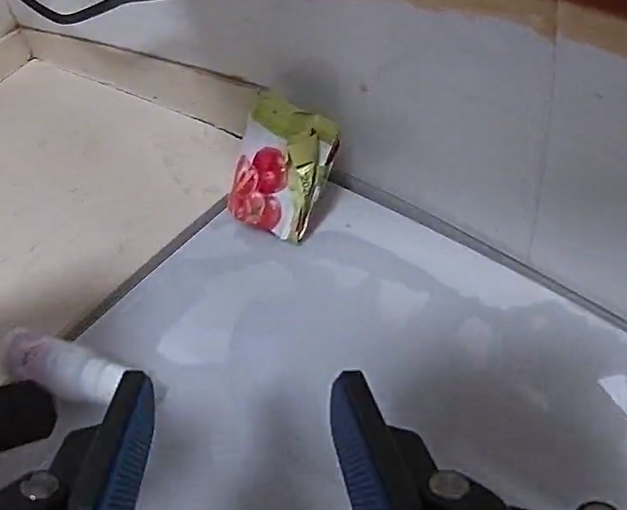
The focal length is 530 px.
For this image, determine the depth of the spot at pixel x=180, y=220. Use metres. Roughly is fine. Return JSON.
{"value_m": 0.28}
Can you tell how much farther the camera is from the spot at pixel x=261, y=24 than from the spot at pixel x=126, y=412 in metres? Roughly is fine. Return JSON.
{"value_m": 0.13}
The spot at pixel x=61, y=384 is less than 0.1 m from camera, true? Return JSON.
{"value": false}
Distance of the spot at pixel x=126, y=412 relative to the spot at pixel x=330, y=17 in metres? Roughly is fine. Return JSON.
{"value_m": 0.17}
